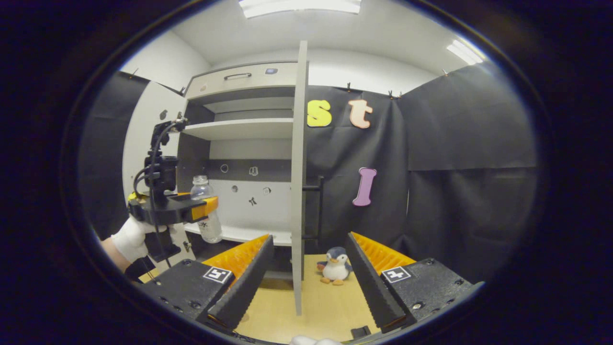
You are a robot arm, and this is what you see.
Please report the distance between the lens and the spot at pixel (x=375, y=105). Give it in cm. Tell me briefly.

96.6 centimetres, roughly.

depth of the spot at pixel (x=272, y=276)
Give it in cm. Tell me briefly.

About 50.3 centimetres from the camera.

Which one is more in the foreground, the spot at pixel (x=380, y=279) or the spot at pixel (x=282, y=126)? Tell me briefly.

the spot at pixel (x=380, y=279)

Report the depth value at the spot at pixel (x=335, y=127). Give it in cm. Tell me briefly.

Close to 99.9 centimetres.

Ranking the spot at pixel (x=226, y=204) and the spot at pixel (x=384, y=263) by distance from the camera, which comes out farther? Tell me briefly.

The spot at pixel (x=226, y=204) sits farther back.

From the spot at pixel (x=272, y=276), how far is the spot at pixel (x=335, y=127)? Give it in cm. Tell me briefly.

Straight line: 105.4 centimetres.

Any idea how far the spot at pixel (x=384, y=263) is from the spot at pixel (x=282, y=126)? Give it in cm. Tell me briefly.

It's about 50.5 centimetres.

